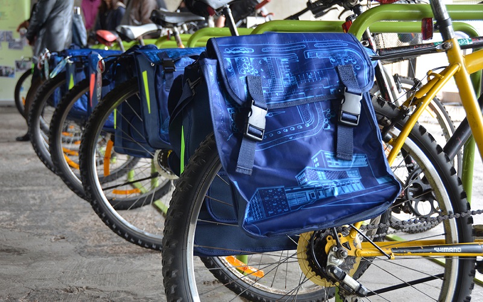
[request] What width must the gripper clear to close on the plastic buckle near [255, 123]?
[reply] About 0.03 m.
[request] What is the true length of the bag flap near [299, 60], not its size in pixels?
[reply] About 0.32 m.
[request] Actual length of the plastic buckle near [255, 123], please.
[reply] About 0.07 m.
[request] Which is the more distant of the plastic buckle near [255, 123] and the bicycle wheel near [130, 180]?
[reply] The bicycle wheel.
